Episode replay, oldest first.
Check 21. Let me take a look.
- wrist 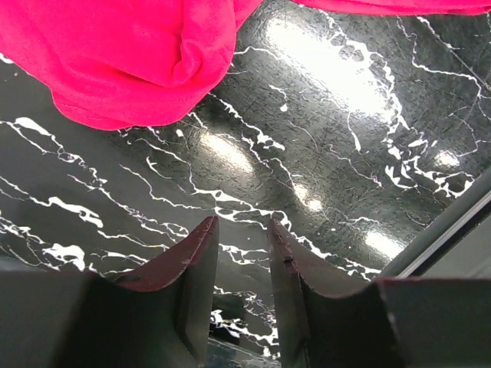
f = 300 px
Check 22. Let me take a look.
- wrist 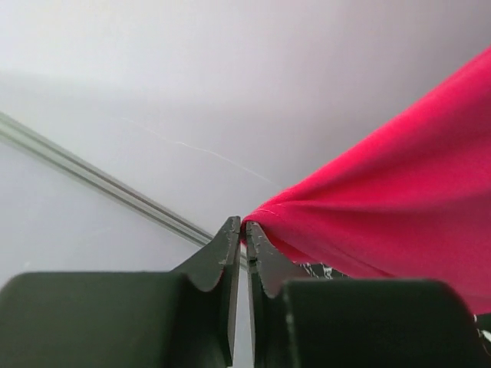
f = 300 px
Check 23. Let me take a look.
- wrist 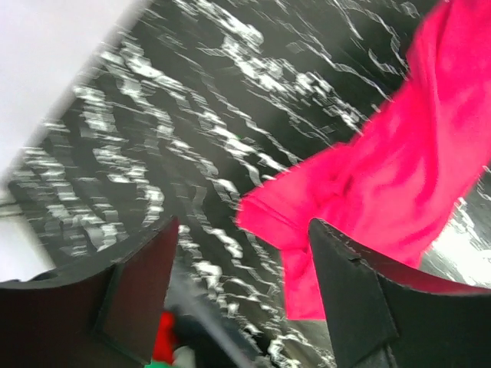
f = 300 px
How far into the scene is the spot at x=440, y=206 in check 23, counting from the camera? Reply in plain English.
Roughly 32.3 centimetres.

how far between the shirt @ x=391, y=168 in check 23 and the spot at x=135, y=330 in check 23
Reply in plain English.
roughly 31.8 centimetres

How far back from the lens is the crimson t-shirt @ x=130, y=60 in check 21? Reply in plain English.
Approximately 19.9 centimetres.

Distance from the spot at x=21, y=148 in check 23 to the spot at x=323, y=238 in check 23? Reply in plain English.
Looks like 63.8 centimetres.

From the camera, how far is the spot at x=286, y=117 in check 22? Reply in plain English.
57.0 centimetres.

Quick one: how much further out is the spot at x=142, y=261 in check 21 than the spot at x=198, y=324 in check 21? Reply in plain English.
Depth difference is 19.5 centimetres.

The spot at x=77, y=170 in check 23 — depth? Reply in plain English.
52.4 centimetres.

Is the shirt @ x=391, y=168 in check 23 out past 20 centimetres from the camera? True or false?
True.

